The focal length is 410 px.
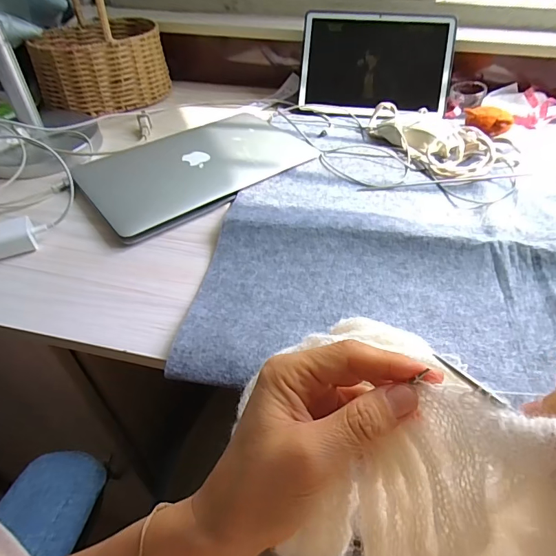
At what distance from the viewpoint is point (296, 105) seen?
706 millimetres

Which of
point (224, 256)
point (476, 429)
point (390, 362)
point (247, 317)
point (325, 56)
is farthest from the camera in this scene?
point (325, 56)

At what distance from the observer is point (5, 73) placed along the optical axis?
1.845ft

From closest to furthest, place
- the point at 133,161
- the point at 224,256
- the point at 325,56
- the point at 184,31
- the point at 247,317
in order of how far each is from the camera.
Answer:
the point at 247,317, the point at 224,256, the point at 133,161, the point at 325,56, the point at 184,31

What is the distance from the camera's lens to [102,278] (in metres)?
0.442

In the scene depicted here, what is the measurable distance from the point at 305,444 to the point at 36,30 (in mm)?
799

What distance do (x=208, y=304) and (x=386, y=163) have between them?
1.127 feet

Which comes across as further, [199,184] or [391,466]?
[199,184]

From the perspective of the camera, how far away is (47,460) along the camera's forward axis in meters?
0.388

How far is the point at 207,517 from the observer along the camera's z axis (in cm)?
18.8

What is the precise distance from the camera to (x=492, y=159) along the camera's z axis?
21.54 inches

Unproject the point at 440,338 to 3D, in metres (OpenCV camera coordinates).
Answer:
(0.144, 0.054, 0.364)

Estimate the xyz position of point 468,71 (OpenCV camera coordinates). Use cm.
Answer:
(35.7, -38.6, 77.1)

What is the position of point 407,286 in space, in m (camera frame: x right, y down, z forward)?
(0.131, 0.009, 0.414)

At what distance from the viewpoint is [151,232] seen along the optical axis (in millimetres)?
484

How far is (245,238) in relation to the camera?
1.510ft

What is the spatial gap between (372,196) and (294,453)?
0.412 m

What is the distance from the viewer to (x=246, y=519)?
0.580 feet

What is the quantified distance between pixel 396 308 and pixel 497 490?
238 mm

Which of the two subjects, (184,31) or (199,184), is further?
(184,31)

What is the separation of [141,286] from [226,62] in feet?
2.162

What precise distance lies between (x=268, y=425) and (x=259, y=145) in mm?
483

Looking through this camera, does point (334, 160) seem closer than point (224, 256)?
No
